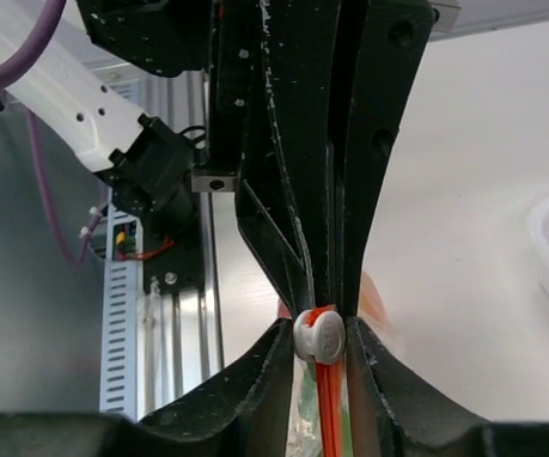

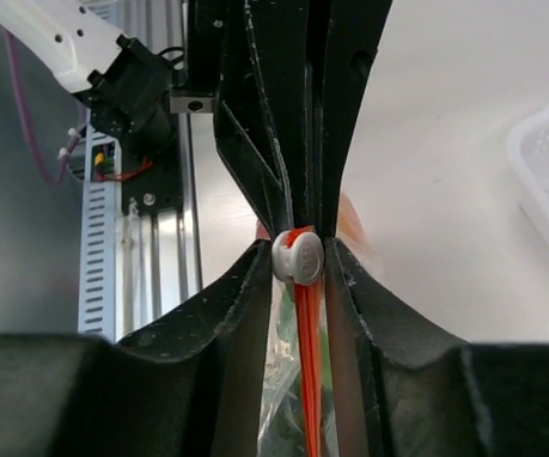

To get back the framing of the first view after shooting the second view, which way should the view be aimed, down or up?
up

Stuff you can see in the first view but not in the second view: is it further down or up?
up

